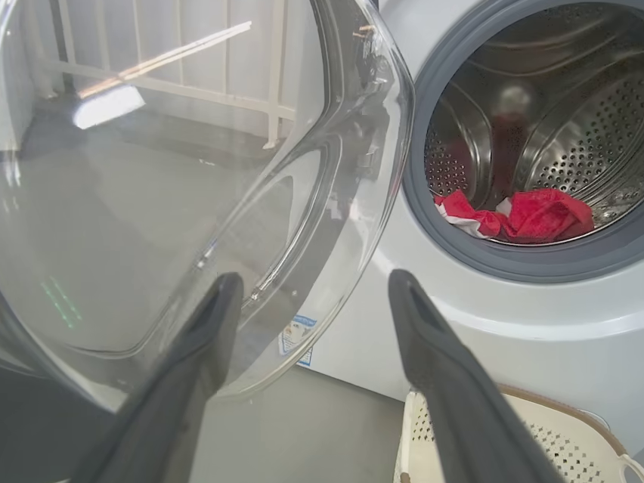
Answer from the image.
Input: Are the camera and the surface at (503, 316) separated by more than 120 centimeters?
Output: No.
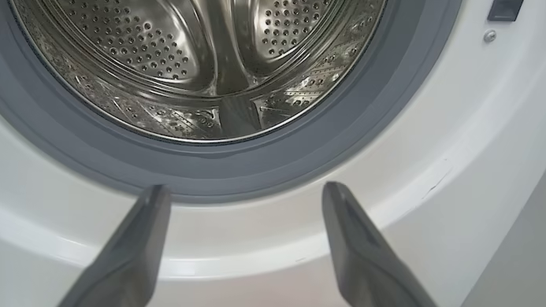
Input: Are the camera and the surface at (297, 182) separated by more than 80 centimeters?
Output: No.
